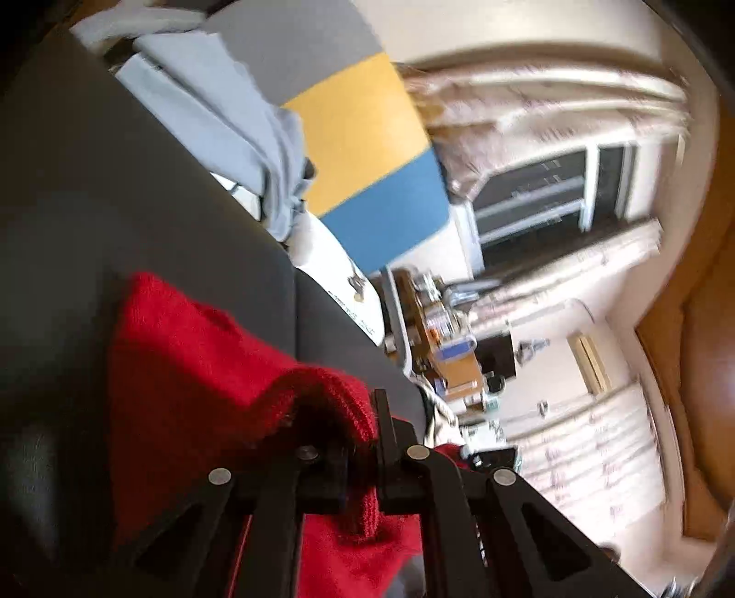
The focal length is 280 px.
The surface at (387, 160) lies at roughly 807 mm from the camera.
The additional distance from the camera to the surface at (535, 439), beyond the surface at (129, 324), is 2456 mm.
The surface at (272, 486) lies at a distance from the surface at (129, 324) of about 115 mm.
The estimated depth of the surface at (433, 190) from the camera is 973 mm.
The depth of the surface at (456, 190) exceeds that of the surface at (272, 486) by 932 mm.
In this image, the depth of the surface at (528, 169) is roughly 1305 mm.
